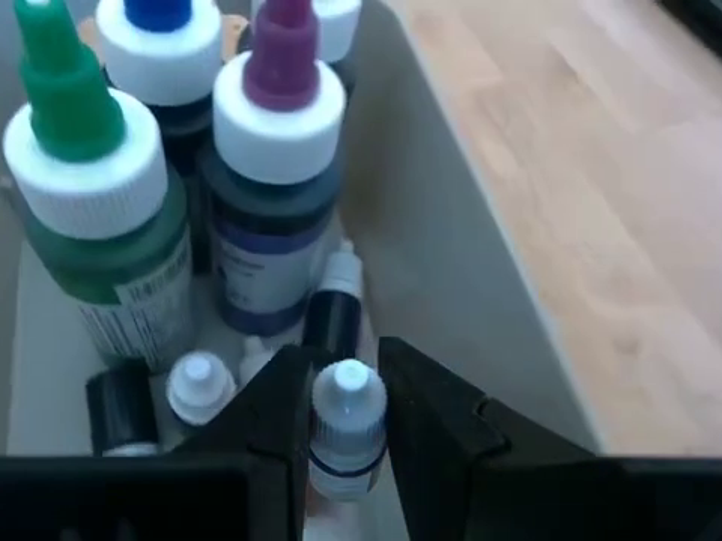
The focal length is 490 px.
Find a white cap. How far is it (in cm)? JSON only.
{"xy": [202, 385], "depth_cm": 13.1}
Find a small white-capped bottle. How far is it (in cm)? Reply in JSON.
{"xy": [253, 343], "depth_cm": 16.2}
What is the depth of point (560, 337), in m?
0.194
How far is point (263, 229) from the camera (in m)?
0.112
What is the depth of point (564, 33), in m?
0.304
